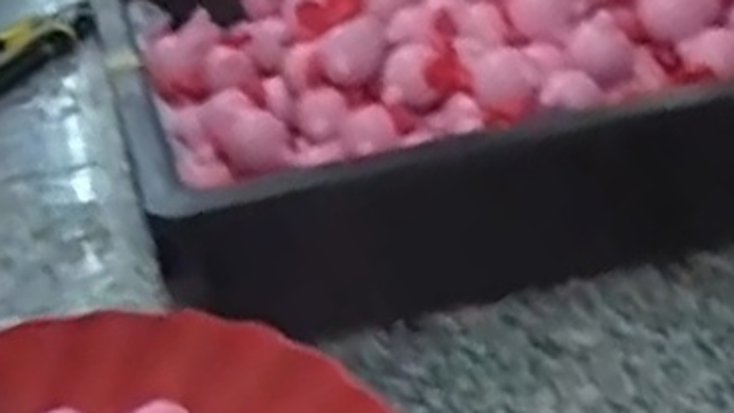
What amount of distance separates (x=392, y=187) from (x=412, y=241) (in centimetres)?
4.5

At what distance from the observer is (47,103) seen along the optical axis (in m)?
0.800

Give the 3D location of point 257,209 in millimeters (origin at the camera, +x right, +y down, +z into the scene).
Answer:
(-43, 1, 563)

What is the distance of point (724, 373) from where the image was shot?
0.584 m

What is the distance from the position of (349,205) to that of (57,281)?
0.170 m

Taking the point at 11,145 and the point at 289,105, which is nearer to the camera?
the point at 289,105

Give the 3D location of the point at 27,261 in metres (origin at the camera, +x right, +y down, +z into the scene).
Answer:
(-0.163, 0.027, 0.677)

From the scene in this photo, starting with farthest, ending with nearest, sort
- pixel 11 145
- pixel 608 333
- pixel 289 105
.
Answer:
pixel 11 145
pixel 289 105
pixel 608 333

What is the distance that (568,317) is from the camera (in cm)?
61.6

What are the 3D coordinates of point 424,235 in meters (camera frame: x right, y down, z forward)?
(0.024, 0.012, 0.610)

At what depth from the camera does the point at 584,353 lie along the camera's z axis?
598 millimetres

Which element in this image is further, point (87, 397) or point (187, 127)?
point (187, 127)

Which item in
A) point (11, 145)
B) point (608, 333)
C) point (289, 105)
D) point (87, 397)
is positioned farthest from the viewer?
point (11, 145)

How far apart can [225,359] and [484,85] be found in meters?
0.170

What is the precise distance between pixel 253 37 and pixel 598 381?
0.799 feet

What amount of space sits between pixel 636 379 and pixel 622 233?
91mm

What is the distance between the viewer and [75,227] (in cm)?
69.3

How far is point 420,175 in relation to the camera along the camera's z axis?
576 mm

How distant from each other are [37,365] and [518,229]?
217 mm

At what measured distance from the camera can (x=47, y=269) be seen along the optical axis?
67.1cm

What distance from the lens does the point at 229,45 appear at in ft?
2.313

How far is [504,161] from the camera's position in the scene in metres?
0.587

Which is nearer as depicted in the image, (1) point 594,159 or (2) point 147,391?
(2) point 147,391
